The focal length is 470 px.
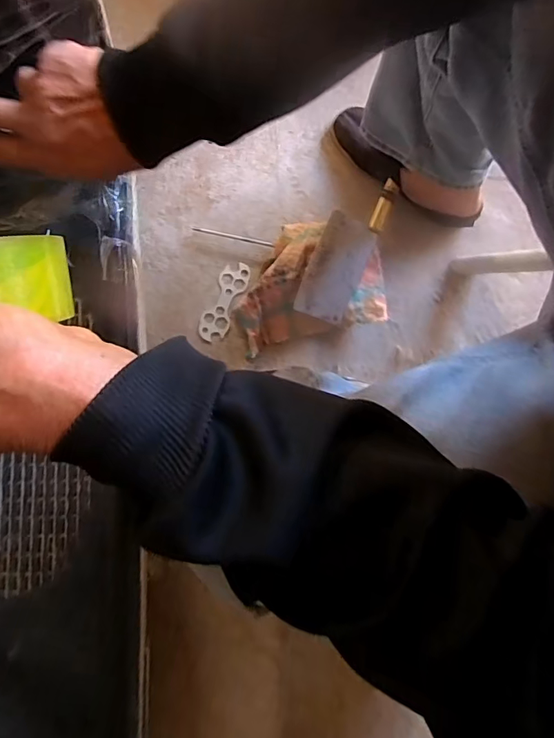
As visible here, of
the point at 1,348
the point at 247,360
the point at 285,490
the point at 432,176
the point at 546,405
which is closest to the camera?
the point at 1,348

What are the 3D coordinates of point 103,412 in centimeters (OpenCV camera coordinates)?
(-6.4, 1.4, 16.9)

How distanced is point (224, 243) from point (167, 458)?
0.56m

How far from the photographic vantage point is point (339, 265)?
643 mm

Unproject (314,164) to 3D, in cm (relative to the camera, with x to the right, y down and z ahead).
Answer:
(5.9, -33.2, 71.0)

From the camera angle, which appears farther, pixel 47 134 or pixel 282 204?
pixel 282 204

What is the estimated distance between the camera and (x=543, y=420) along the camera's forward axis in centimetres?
34.6

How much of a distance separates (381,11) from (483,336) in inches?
21.66

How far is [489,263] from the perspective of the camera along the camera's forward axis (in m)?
0.65

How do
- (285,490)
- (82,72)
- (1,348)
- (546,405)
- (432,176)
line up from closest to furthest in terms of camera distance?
(1,348) → (285,490) → (82,72) → (546,405) → (432,176)

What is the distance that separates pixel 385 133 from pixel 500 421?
1.389 feet

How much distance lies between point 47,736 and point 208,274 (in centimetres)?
51.8

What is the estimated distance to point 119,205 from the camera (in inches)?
14.78

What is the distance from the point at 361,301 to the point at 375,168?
204 mm

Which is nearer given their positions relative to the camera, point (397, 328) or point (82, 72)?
point (82, 72)

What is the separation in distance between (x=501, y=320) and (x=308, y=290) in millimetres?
305

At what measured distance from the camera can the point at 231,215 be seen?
691 mm

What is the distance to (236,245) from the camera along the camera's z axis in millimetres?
684

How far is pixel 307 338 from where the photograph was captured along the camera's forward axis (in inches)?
27.64

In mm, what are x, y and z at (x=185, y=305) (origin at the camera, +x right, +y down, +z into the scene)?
(-139, -102, 683)

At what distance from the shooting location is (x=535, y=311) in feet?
2.42

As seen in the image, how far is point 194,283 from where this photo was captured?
684 mm

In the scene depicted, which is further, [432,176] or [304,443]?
[432,176]
